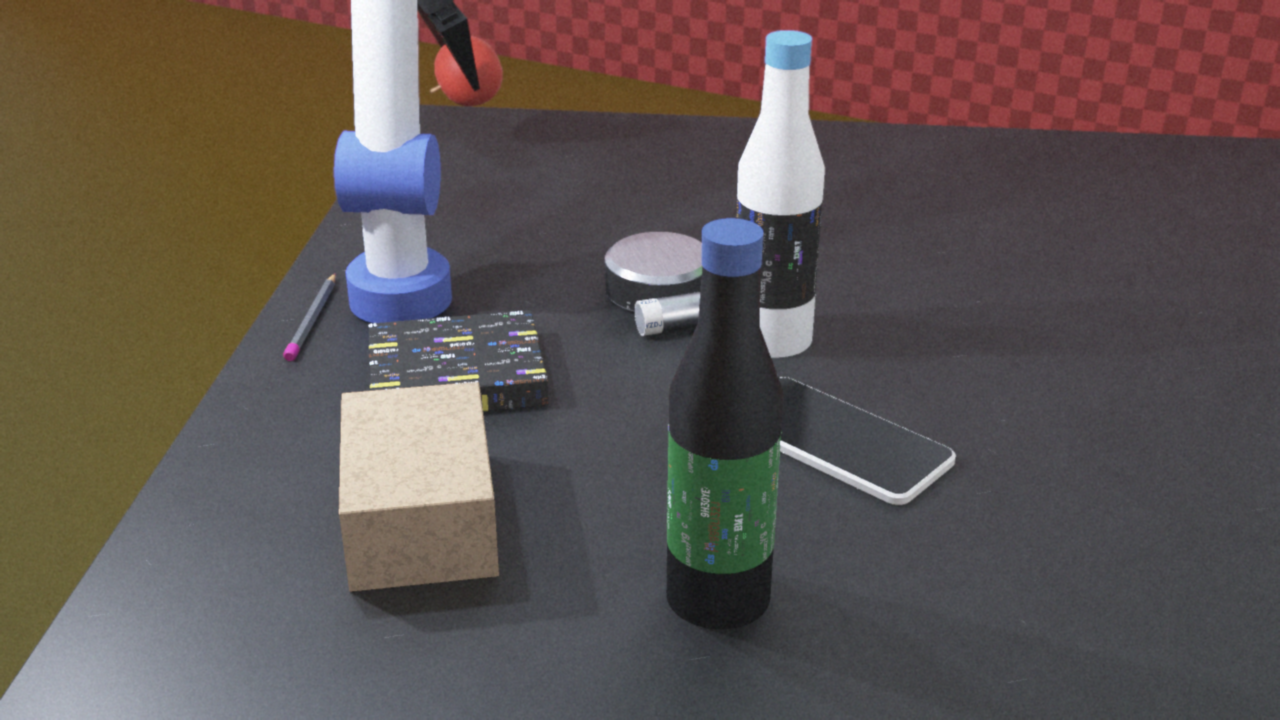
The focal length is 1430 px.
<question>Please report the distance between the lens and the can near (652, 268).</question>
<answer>approx. 1096 mm</answer>
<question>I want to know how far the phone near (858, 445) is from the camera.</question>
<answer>approx. 939 mm</answer>
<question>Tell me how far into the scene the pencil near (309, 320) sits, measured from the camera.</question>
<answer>approx. 1080 mm</answer>
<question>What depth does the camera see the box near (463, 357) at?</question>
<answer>approx. 1009 mm</answer>
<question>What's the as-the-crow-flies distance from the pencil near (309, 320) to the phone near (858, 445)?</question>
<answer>approx. 426 mm</answer>
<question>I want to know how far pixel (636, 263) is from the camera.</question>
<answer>approx. 1103 mm</answer>
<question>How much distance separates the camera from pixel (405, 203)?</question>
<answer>approx. 1042 mm</answer>
